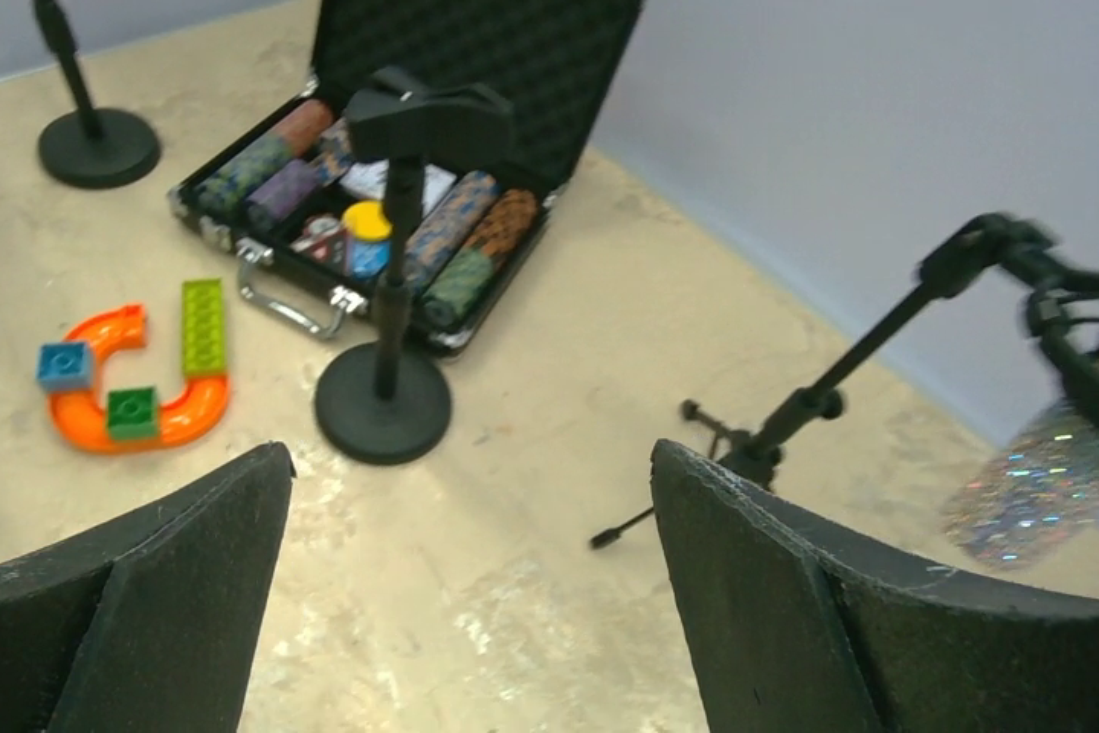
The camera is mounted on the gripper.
Can you tell whether the green toy brick at column 132, row 403 is broader than 1.5 centimeters? Answer in JSON.
=> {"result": true}
What is the direct line distance between the round-base stand at column 383, row 431 and the green toy brick at column 132, row 403? Give it in centimetres. Answer in JSON.
=> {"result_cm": 18}
